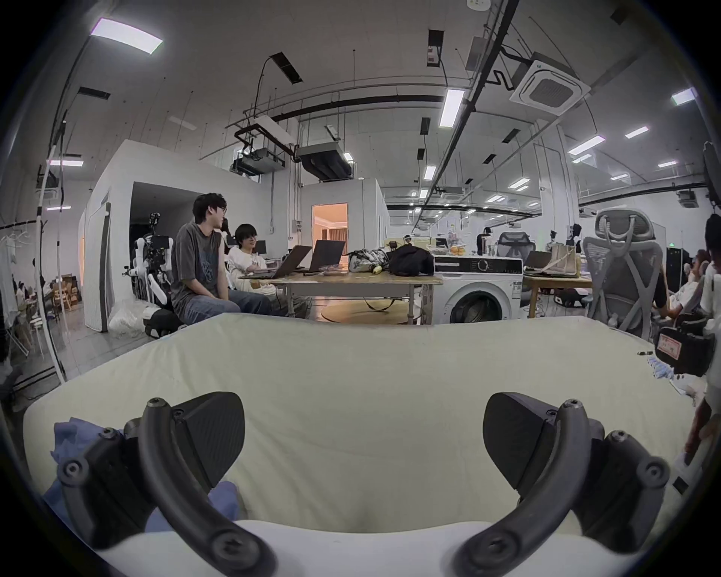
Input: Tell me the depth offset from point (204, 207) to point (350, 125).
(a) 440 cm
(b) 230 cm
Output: (a)
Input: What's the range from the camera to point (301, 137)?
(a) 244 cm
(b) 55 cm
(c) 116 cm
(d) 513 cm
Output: (d)
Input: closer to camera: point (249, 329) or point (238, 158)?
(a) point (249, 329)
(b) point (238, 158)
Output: (a)
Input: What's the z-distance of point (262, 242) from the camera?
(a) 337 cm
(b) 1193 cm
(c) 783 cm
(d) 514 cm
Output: (d)
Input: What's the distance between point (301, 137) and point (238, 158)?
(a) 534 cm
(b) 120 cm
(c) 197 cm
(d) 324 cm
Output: (c)
